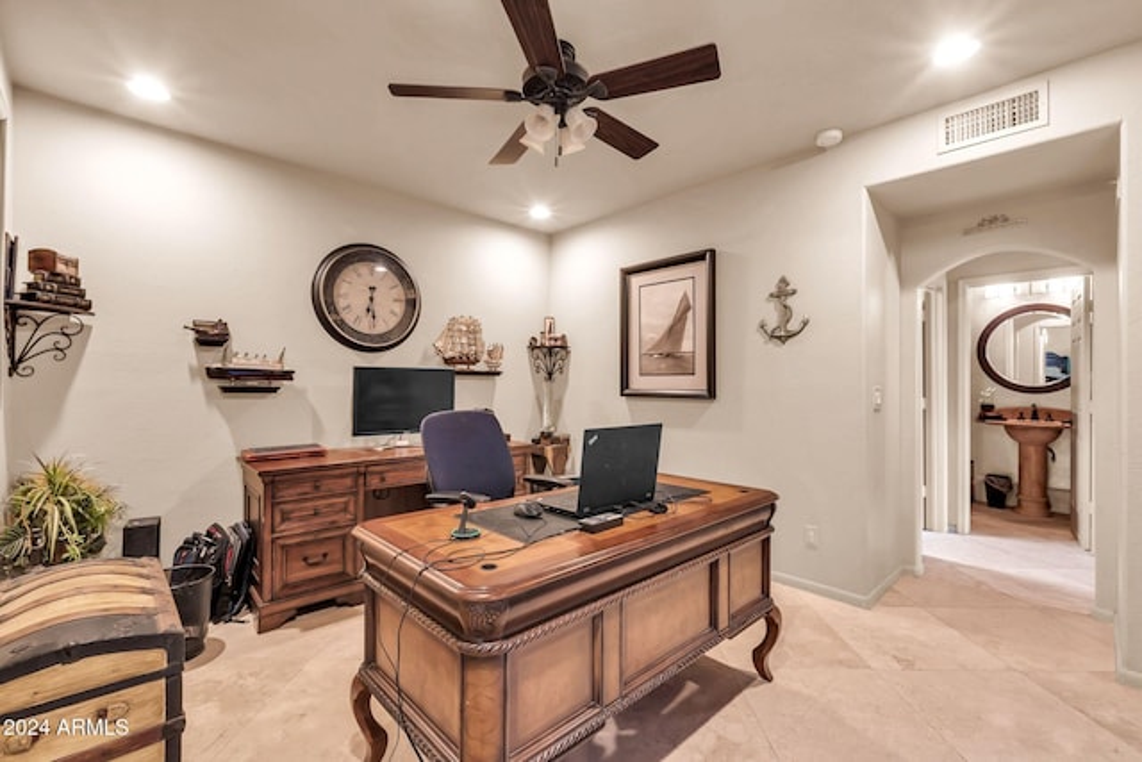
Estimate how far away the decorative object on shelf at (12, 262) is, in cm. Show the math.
Opposite edges: (11, 235), (9, 299)
True size ≈ 30.4 cm
Size in pixels = sqrt((11 - 9)^2 + (299 - 235)^2) = 64 px
Focal length ≈ 500 px
Distance from the camera = focal length * true size / size in pixels = 500 * 30.4 / 64 = 237.5 cm
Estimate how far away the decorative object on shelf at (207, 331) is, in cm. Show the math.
Opposite edges: (184, 329), (229, 328)
True size ≈ 26.7 cm
Size in pixels = sqrt((229 - 184)^2 + (329 - 328)^2) = 45 px
Distance from the camera = focal length * true size / size in pixels = 500 * 26.7 / 45 = 296.7 cm
